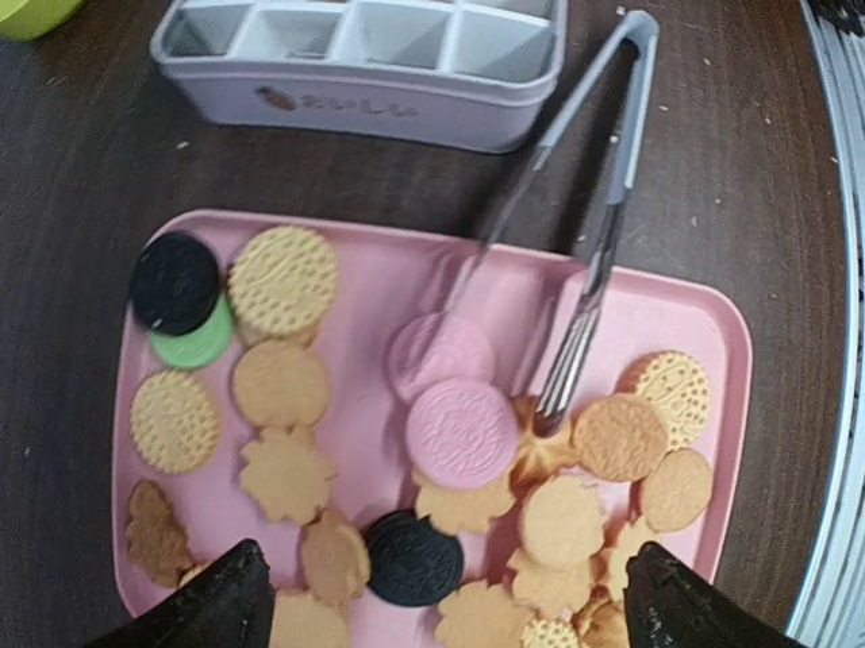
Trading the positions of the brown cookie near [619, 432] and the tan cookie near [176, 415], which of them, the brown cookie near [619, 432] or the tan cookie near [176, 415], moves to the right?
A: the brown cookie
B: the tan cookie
B
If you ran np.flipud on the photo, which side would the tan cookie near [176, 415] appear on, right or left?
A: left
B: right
A
